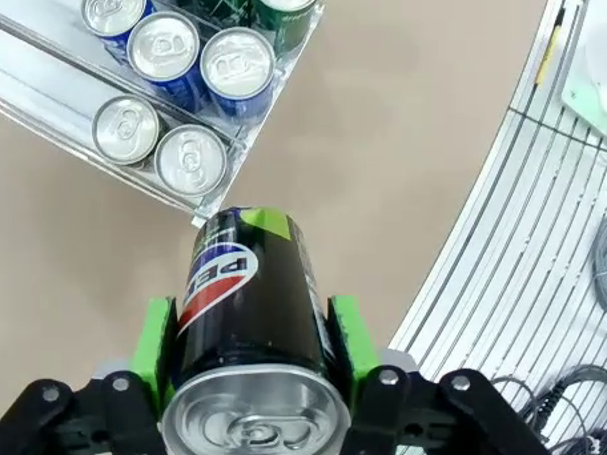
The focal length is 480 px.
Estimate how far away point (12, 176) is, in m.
0.463
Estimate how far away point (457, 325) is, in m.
0.590
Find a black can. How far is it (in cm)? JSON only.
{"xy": [257, 407], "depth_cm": 10.5}
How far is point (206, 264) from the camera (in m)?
0.159
